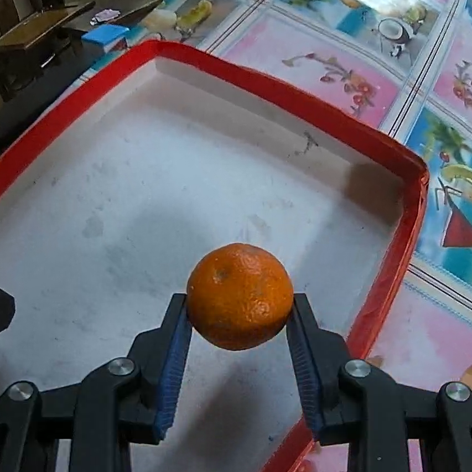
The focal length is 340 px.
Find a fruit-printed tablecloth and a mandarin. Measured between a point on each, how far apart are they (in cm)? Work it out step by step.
Fruit-printed tablecloth: at (352, 87), depth ~ 21.3 cm
Mandarin: at (239, 296), depth ~ 10.3 cm
Offset across the image ~ 13.9 cm
Depth offset = 21.3 - 10.3 = 11.0 cm
Total distance = sqrt(offset across the image**2 + depth offset**2) = sqrt(13.9**2 + 11.0**2) = 17.7 cm
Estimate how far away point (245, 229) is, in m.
0.163
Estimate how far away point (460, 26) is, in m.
0.245
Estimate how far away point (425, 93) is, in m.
0.216
